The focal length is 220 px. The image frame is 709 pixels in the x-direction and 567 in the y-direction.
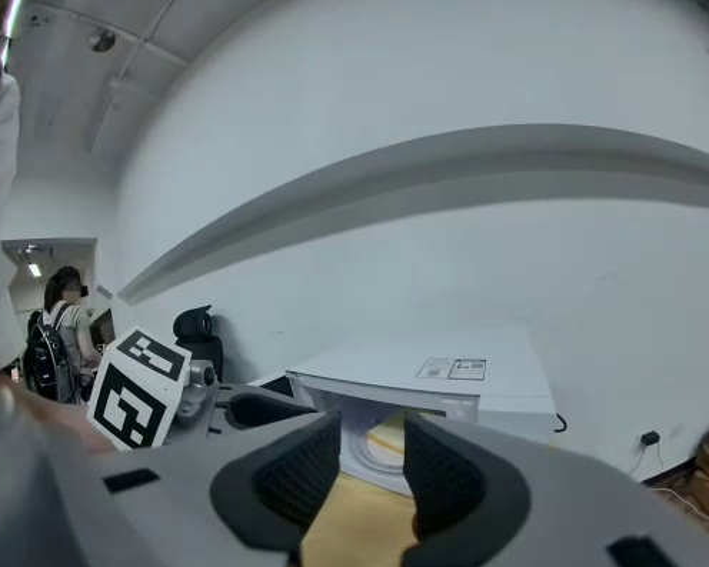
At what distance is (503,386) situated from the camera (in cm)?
19.8

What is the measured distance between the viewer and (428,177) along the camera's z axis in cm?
63.8

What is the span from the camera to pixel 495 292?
563mm

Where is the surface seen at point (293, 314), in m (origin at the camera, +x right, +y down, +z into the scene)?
(-0.246, 0.124, 0.850)

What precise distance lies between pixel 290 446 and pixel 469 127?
2.196 ft

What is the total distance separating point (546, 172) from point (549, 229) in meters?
0.186

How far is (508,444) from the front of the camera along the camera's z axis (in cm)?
5.5

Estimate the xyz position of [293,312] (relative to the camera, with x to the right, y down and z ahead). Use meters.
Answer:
(-0.246, 0.113, 0.850)

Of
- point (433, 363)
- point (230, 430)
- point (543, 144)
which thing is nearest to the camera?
point (230, 430)

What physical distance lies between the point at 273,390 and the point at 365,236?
54.1 cm

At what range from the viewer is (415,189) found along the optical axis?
654mm

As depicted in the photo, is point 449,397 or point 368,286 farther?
point 368,286

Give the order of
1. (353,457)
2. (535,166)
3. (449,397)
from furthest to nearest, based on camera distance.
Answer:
(535,166) → (353,457) → (449,397)

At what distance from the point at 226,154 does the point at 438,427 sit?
1.116 metres

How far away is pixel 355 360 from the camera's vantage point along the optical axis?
38.4 centimetres

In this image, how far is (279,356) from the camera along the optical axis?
2.928ft

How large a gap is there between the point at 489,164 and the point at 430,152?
0.636ft

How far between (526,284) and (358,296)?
0.537 m

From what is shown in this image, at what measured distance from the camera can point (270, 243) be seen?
2.925 ft

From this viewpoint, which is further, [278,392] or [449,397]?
[278,392]

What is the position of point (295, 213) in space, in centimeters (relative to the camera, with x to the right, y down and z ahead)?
(-23.6, -28.0, 83.8)

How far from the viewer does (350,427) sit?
46.1cm

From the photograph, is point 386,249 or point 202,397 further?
point 386,249
